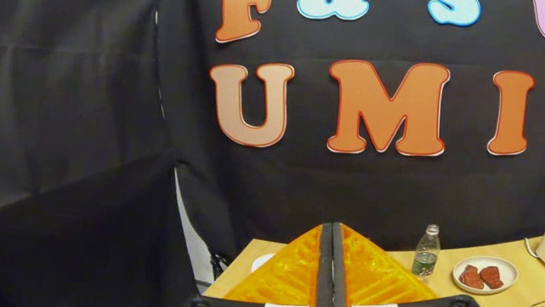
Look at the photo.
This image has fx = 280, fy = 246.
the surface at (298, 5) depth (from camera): 741mm
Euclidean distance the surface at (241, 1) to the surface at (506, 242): 1367mm
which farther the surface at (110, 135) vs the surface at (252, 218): The surface at (252, 218)
